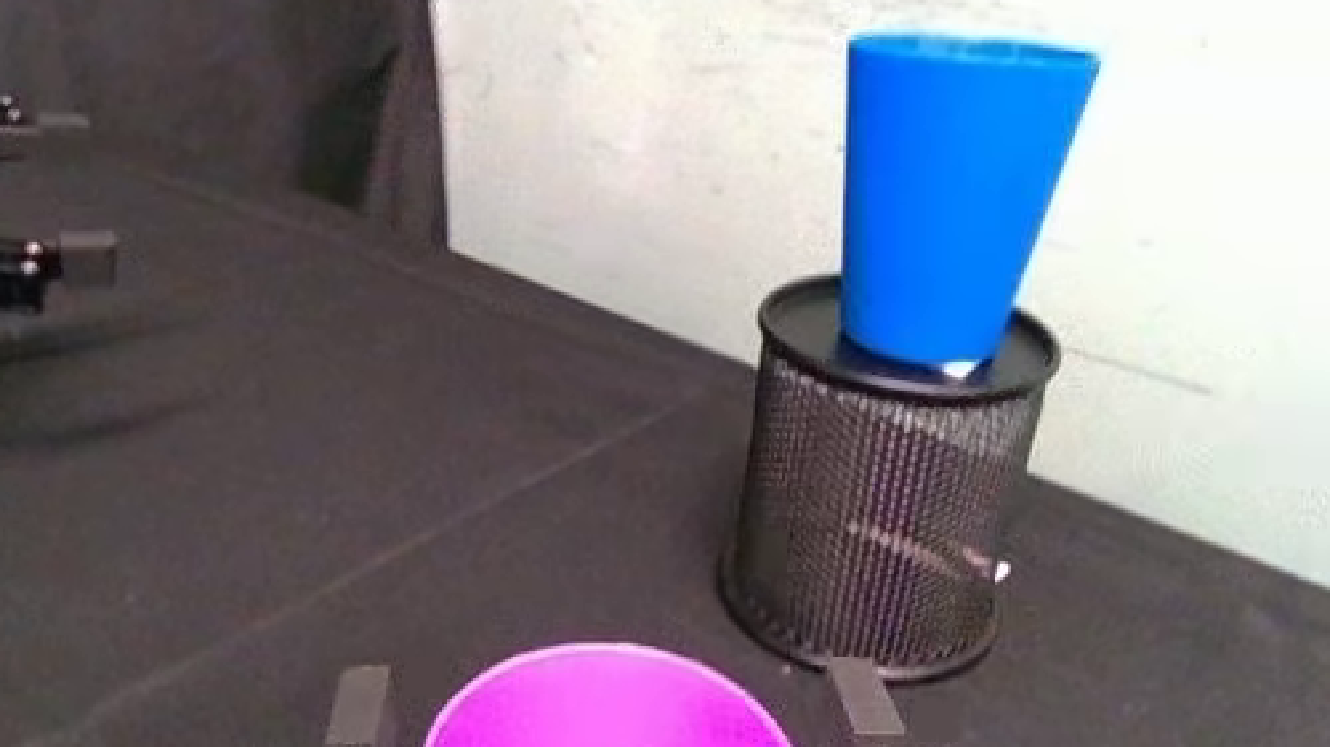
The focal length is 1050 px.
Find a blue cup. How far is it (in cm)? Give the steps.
Location: (961, 126)
Edge pixels: (847, 197), (1046, 207)
Size in pixels = sqrt((1046 - 847)^2 + (207 - 197)^2) = 199 px
Actual size: about 4.9 cm
Depth = focal length * actual size / size in pixels = 1050 * 4.9 / 199 = 25.9 cm
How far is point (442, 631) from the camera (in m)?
0.324
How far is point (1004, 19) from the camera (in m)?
0.639
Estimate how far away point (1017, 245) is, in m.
0.271
